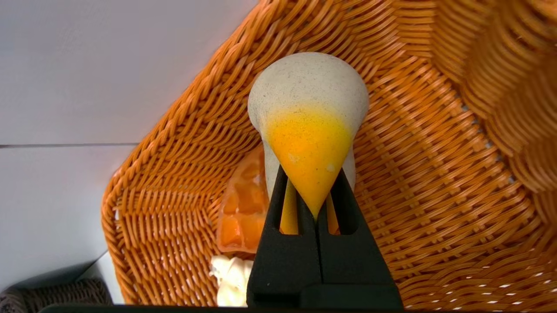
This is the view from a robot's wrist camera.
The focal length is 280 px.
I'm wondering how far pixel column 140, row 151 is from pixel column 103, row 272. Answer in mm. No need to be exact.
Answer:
roughly 331 mm
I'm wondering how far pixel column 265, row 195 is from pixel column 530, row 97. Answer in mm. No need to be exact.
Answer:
roughly 143 mm
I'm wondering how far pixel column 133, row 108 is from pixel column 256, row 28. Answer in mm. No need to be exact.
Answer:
roughly 88 mm
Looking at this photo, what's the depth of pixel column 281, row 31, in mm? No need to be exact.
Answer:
141 mm.
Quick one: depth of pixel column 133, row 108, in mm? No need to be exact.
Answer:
It's roughly 165 mm from the lens.
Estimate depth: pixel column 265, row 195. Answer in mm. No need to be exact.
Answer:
Looks like 189 mm.
